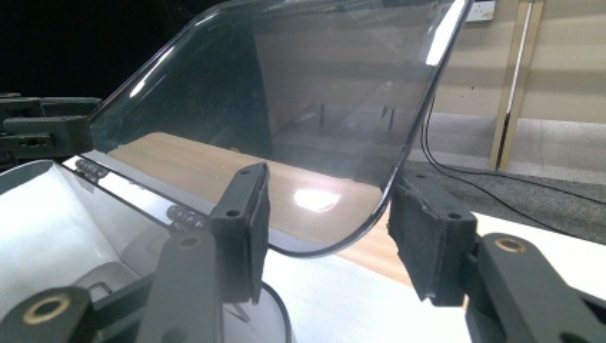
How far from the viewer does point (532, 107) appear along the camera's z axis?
1073mm

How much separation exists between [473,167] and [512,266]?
1.430 m

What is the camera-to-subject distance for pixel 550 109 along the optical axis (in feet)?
3.434

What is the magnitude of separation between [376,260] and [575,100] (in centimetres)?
117.6

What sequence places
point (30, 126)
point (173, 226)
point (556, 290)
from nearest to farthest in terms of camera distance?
point (556, 290) → point (173, 226) → point (30, 126)

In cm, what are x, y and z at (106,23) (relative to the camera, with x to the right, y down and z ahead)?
(-69.5, -52.3, 109.3)

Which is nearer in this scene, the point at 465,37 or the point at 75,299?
the point at 75,299

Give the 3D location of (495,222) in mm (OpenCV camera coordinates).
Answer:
(152, 41, 244)

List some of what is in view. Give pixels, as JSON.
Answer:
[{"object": "lid", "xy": [286, 113]}]

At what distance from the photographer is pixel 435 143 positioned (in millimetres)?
1511

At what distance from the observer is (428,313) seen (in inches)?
6.67

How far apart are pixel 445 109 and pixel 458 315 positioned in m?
1.200

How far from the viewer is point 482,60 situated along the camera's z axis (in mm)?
1052

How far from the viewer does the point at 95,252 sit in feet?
0.862

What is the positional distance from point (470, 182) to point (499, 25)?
22.87 inches

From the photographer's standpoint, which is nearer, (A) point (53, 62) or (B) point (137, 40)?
(A) point (53, 62)

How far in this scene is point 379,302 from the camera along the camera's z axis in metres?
0.180

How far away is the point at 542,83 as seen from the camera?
1017mm
